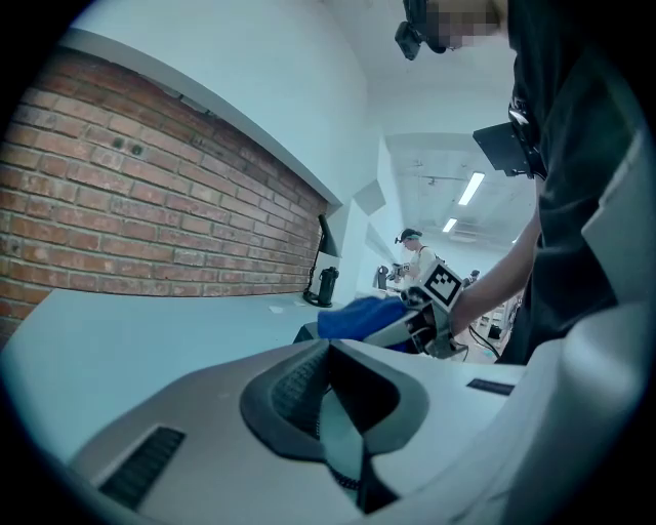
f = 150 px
depth of the cloth at pixel [359, 316]
(Unit: mm) Roughly is fine. Digits only. 221
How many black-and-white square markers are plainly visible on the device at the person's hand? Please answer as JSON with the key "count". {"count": 1}
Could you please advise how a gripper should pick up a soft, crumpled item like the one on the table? Pinch a fold gently and lift.
I need to know: is the spot at pixel [433, 219] over 2000 millimetres from the camera? (yes/no) Yes.
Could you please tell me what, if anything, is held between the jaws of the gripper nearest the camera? Nothing that can be seen.
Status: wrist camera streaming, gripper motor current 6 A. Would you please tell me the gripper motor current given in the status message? The gripper motor current is 6 A.
What's farther from the viewpoint: the spot at pixel [196, 211] or the spot at pixel [465, 230]? spot at pixel [465, 230]
What's the distance between the cloth at pixel [359, 316] and the spot at pixel [359, 148]? (Unit: mm) Roughly is fine. Digits only. 1348
